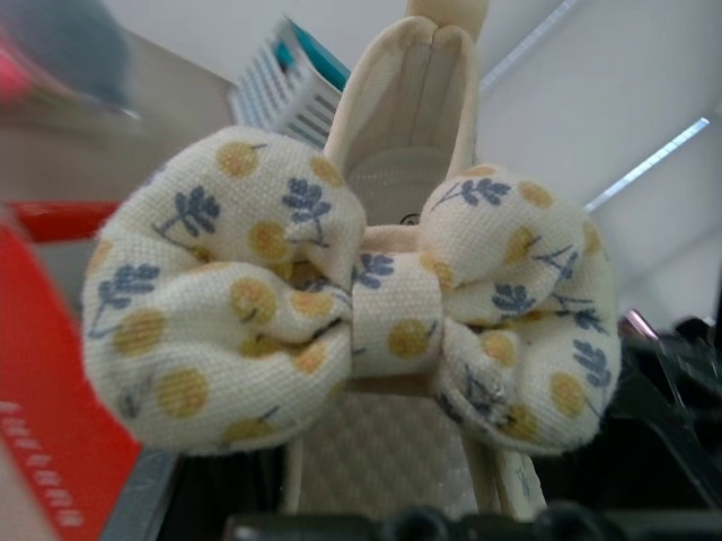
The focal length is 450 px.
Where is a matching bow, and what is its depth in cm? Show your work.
Pixel: (244, 292)
Edges: (85, 289), (612, 290)
Size in the image = √((612 - 85)² + (290 - 289)²) = 527 px
Actual size ≈ 6.8 cm
Distance = focal length × actual size / size in the image = 450 × 6.8 / 527 = 5.8 cm
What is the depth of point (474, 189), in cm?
5.8
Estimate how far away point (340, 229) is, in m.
0.057
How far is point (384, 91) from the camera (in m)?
0.118
